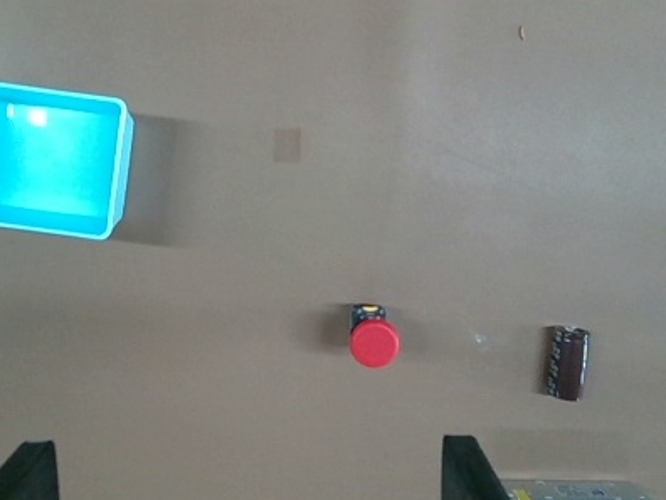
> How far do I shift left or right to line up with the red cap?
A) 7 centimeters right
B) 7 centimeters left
A
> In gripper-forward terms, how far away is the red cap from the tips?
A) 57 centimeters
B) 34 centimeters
B
